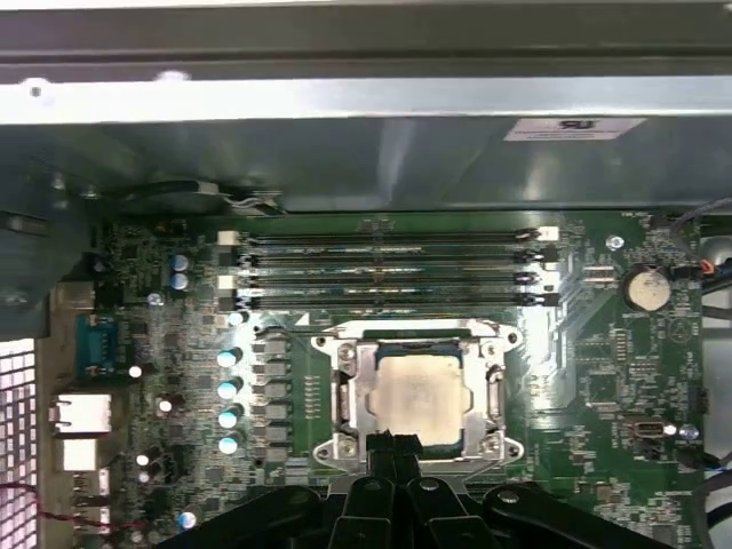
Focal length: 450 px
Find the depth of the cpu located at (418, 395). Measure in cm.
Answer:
Roughly 21.8 centimeters
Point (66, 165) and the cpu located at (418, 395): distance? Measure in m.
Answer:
Roughly 0.170 meters
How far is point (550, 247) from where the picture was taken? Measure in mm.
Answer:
Roughly 211 millimeters
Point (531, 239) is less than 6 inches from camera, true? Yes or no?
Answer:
No
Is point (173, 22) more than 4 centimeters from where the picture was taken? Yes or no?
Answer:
Yes
